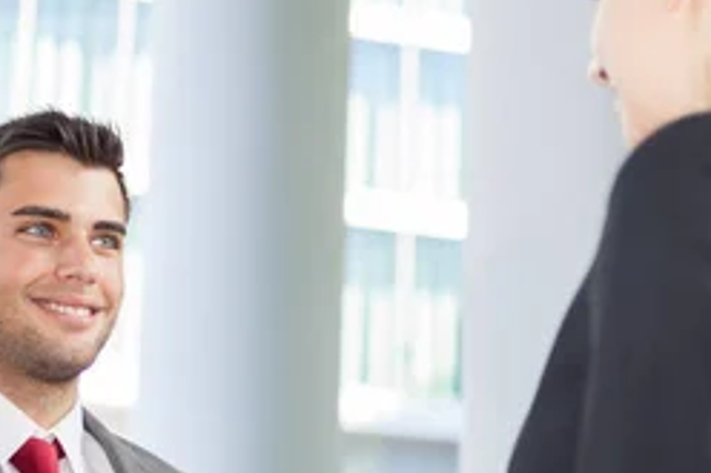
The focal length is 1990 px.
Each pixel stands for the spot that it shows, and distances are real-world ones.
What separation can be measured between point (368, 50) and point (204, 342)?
23485 mm

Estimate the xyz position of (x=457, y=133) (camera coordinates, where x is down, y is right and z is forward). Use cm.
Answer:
(-147, 146, 2852)

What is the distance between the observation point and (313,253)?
4.69 metres

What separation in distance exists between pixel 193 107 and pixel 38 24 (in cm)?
2064

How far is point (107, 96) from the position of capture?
25.4 meters

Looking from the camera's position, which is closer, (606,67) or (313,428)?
(606,67)

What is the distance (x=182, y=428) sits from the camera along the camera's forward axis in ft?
14.7

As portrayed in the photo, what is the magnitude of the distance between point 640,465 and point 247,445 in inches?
123

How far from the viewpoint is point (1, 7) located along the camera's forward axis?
24.7 metres

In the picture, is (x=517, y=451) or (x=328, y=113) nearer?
(x=517, y=451)

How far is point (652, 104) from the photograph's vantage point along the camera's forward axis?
1.62m

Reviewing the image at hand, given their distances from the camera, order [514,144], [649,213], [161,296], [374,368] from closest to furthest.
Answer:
1. [649,213]
2. [514,144]
3. [161,296]
4. [374,368]

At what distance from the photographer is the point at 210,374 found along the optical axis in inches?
176

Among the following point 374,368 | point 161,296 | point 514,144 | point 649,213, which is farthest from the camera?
point 374,368

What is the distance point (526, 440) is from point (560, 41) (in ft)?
3.82

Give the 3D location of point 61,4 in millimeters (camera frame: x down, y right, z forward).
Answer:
(-2876, -3644, 25146)

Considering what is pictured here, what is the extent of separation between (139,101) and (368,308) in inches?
160

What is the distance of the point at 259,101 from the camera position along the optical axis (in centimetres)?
467

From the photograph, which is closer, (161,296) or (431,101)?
(161,296)

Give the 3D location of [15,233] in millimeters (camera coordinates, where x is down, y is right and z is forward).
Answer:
(-3, -502, 2974)

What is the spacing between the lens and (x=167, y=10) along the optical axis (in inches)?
189

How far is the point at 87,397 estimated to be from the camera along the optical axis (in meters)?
22.1

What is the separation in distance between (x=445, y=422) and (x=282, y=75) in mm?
21197
